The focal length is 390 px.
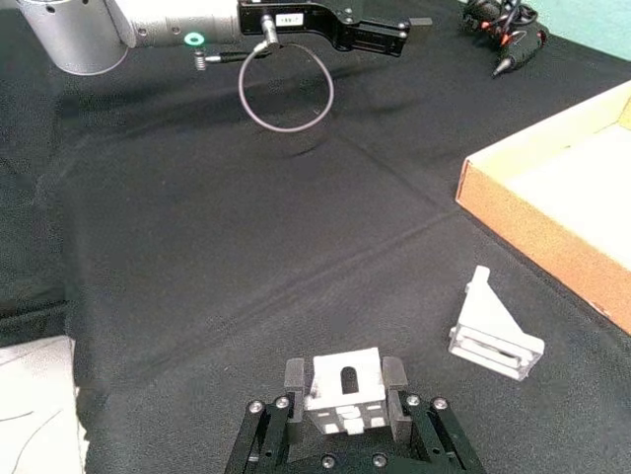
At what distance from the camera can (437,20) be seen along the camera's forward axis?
1.808ft

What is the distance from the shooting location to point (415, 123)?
0.376 metres

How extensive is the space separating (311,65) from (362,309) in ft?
1.115

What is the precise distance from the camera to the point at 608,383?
20.3 cm

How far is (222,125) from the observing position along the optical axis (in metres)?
0.389

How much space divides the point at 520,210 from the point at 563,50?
34.5 centimetres

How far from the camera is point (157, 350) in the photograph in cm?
23.0

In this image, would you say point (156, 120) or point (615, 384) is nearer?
point (615, 384)

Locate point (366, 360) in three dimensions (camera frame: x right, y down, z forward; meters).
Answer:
(0.021, 0.049, 0.155)

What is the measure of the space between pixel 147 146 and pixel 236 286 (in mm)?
199

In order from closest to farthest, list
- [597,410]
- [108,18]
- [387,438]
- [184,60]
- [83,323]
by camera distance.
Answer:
1. [387,438]
2. [597,410]
3. [83,323]
4. [108,18]
5. [184,60]

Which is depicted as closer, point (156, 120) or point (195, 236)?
point (195, 236)

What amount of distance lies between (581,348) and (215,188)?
0.278 metres

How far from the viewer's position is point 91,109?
42.5cm

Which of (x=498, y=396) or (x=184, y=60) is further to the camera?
(x=184, y=60)

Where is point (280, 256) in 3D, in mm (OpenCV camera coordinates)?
(-24, 13, 273)

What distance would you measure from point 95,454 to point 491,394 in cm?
20.8

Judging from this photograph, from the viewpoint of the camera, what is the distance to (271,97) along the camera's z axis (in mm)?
423

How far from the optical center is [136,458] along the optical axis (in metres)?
0.191

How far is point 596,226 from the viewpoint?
274 millimetres

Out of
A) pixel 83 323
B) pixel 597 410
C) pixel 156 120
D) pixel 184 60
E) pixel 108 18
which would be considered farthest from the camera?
pixel 184 60

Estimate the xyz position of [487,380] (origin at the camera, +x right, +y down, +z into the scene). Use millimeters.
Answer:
(93, 77, 207)

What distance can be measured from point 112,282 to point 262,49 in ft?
0.650
